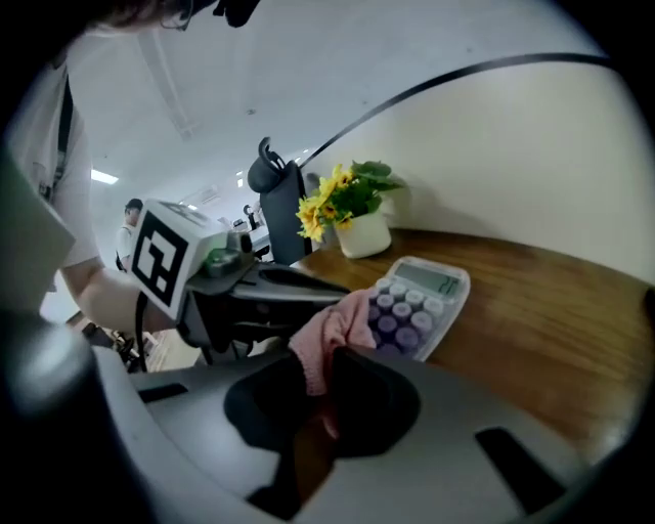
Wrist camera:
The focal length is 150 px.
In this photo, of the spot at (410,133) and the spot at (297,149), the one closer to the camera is the spot at (410,133).
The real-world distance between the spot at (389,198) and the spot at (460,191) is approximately 158mm.
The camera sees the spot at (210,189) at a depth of 3498mm.
